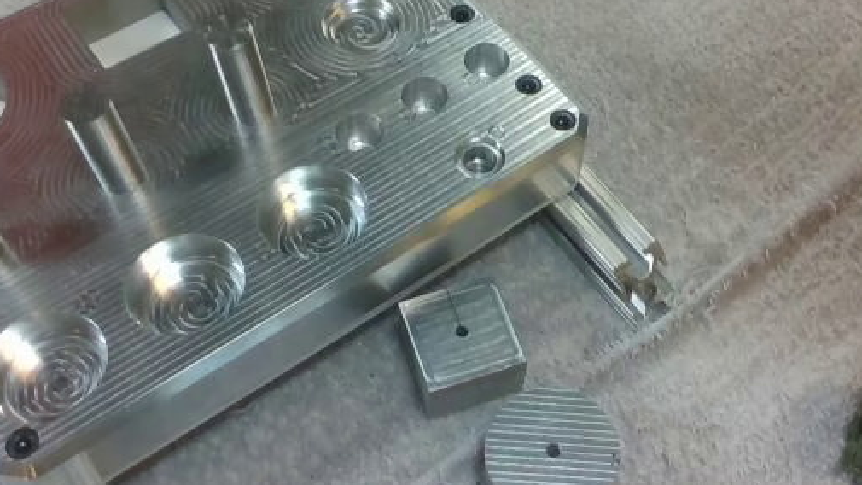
I'm wondering whether the block at [461, 347] is less wide than 2.7 centimetres. Answer yes or no.
Answer:
no
